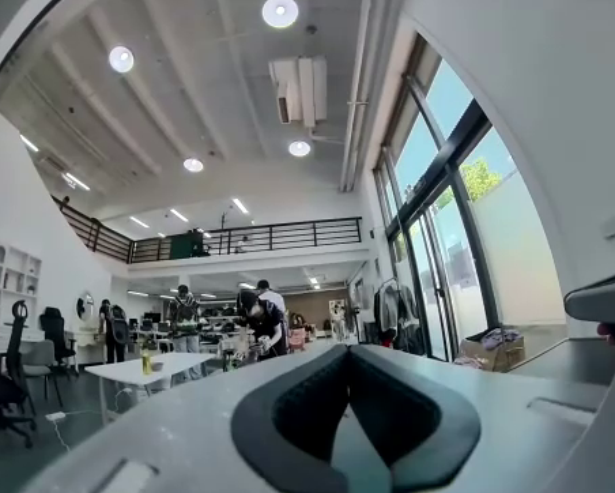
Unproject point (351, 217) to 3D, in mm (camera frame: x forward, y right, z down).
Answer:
(6258, 1359, -922)

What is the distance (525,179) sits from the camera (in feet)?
2.666

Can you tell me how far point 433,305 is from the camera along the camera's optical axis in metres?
2.743

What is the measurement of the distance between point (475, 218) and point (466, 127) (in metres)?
0.987

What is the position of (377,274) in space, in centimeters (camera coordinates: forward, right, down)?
(484.4, 171.6, 69.9)

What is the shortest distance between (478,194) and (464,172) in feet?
1.141

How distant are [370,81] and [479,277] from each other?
12.876 feet

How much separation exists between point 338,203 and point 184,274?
5.109 m

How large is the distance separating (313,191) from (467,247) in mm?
5349

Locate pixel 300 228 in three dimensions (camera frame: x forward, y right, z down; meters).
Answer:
(6.435, -0.240, -0.572)

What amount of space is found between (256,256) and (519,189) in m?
5.427

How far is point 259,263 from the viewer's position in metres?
5.518

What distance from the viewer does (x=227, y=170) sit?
678.5 cm

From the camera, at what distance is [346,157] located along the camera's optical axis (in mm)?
5265

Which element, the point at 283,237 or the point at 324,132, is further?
the point at 283,237

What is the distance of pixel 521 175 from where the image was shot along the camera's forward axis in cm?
84.0

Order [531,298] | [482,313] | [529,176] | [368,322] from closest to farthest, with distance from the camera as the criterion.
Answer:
[529,176] < [531,298] < [482,313] < [368,322]

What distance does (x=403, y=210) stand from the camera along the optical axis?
3420 mm

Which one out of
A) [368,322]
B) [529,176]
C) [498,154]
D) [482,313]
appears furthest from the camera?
[368,322]

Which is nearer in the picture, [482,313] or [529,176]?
[529,176]

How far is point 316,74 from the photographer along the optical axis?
3.417 metres

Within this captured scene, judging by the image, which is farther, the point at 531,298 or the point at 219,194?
the point at 219,194

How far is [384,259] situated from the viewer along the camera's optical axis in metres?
4.569
